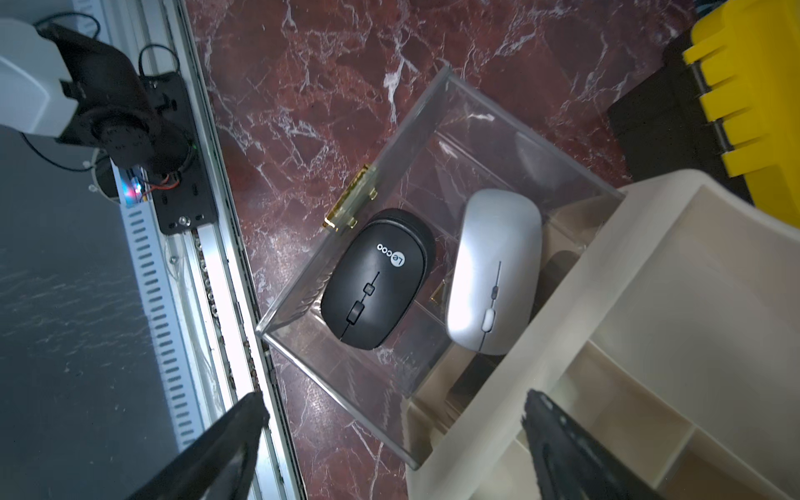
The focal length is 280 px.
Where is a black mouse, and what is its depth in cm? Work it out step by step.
Location: (381, 271)
Edge pixels: (337, 337), (419, 218)
Apparent span = √((419 − 337)² + (337 − 218)²) = 145 px
Real span ≈ 9.7 cm
Depth = focal length × real span / apparent span = 280 × 9.7 / 145 = 18.7 cm
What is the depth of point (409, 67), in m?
0.394
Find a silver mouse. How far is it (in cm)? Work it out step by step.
Location: (498, 261)
Edge pixels: (455, 264), (537, 279)
Apparent span = √((537 − 455)² + (279 − 264)²) = 83 px
Real span ≈ 5.6 cm
Depth = focal length × real span / apparent span = 280 × 5.6 / 83 = 18.9 cm
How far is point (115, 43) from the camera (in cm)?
38.1
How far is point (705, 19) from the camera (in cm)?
25.4
